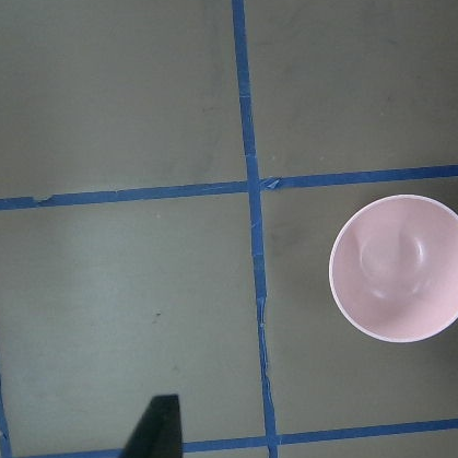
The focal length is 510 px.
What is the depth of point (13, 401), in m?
0.453
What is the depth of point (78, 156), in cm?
42.8
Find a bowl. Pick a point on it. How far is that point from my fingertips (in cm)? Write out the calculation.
Where the fingertips would meet: at (331, 404), depth ≈ 16.0 cm
Bowl: at (404, 258), depth ≈ 44.6 cm
Ahead = object depth − fingertip depth = 44.6 − 16.0 = 28.6 cm
Right of the fingertips ≈ 8.6 cm
Down from the fingertips ≈ -2.5 cm
Total distance = √(ahead² + right² + down²) = √(28.6² + 8.6² + (-2.5)²) = 30.0 cm
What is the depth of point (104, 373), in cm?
45.4
